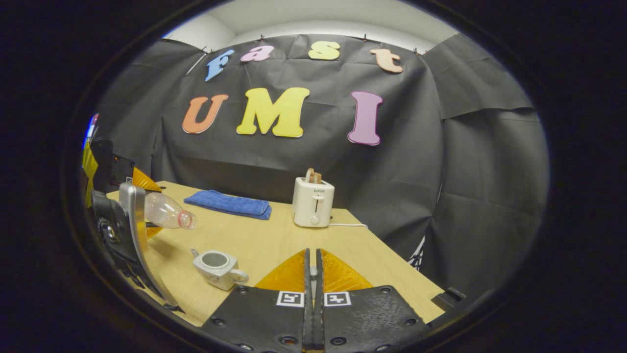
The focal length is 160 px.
Input: At what distance from the camera does the spot at [323, 142] appear (metres)? Round it.
Output: 0.69 m.
Input: What's the camera depth reading for the spot at [207, 118] (metres)? Round it.
Output: 0.69 m.
Input: Camera distance of the spot at [201, 146] (metres)? Round it.
Output: 0.71 m.
Input: Which of these two is further from the camera: the spot at [201, 267], the spot at [214, 107]?
Output: The spot at [214, 107].
